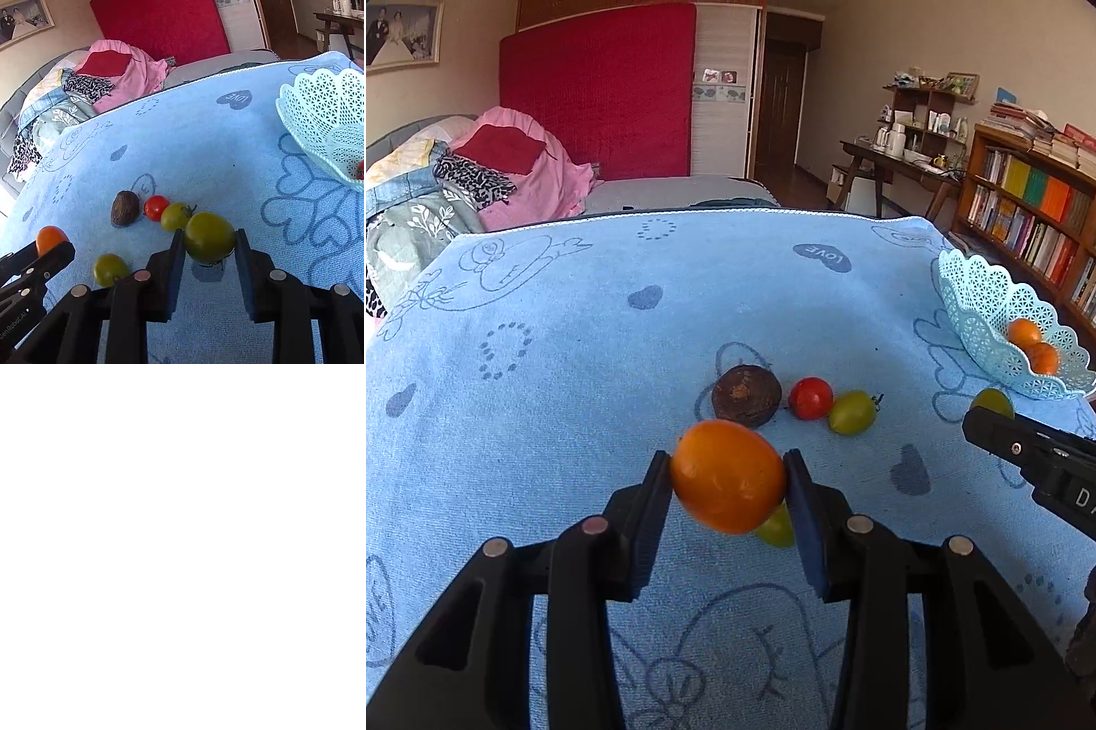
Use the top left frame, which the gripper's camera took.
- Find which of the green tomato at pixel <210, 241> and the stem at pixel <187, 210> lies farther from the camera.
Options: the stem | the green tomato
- the stem
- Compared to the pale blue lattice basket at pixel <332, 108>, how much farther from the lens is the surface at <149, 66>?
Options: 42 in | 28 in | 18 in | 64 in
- 64 in
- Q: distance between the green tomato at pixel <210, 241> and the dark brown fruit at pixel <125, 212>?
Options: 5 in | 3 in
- 5 in
